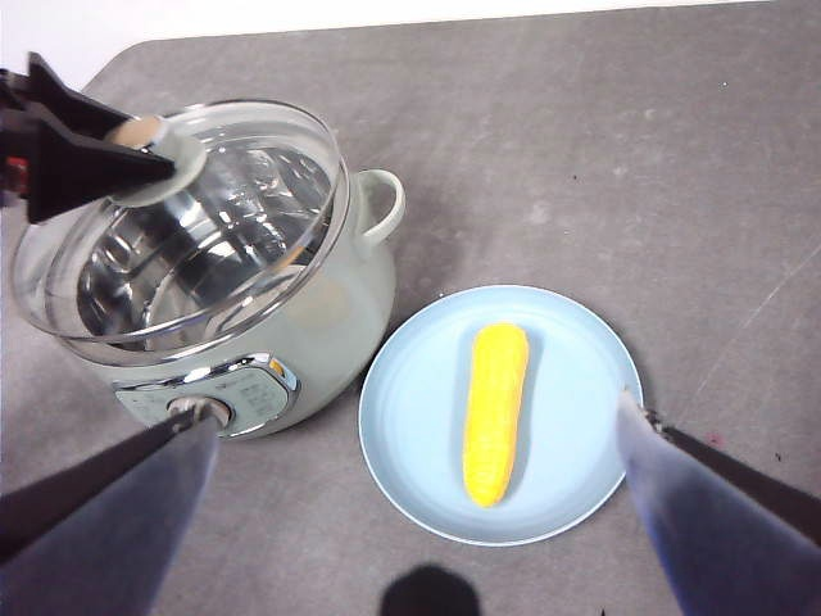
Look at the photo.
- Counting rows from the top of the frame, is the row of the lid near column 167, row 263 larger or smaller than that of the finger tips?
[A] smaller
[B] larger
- [A] smaller
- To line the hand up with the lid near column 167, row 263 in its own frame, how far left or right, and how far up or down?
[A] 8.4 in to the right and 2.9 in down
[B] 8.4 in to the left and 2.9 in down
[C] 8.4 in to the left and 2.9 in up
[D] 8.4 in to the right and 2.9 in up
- [B] 8.4 in to the left and 2.9 in down
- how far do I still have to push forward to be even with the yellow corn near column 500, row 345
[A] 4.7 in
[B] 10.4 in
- [B] 10.4 in
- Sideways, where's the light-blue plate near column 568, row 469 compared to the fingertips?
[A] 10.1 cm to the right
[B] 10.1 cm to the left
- [A] 10.1 cm to the right
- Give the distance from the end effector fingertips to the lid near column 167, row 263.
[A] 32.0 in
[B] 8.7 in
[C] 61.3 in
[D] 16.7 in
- [D] 16.7 in
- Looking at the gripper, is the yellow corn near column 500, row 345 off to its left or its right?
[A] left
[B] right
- [B] right
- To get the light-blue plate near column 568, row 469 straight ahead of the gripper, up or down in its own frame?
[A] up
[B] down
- [B] down
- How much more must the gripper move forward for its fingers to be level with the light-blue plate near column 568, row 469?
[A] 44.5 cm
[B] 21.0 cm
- [B] 21.0 cm
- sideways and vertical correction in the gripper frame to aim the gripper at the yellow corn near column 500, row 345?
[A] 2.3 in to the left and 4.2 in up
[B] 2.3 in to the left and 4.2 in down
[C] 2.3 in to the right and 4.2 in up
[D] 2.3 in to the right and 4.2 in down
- [D] 2.3 in to the right and 4.2 in down
